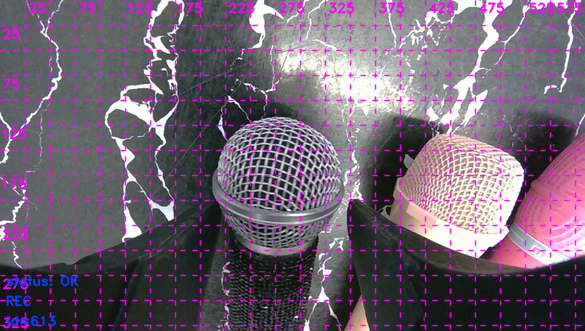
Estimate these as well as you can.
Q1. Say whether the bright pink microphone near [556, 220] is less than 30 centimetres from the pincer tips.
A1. yes

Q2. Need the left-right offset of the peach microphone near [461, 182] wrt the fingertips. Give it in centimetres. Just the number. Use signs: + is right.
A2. 7.1

